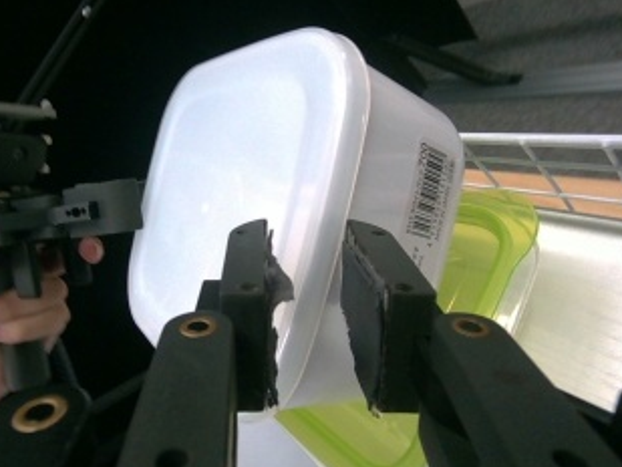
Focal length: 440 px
The lip at (246,164) and the point at (538,71): distance? Answer in a sentence.
=> The point at (538,71) lies at a distance from the lip at (246,164) of about 145.4 centimetres.
what is distance of the lip at (246,164) to the camera
Answer in a sentence.
=> Along the camera's viewing axis, the lip at (246,164) is 15.2 centimetres out.
Out of the point at (455,19) and the point at (109,35), which is closer in? Answer in a sentence.
=> In the depth comparison of the point at (455,19) and the point at (109,35), the closer one is the point at (109,35).
The point at (234,23) and the point at (538,71): which one is nearer to the camera? Answer in a sentence.
=> Comparing the point at (234,23) and the point at (538,71), the smaller distance from the camera belongs to the point at (234,23).
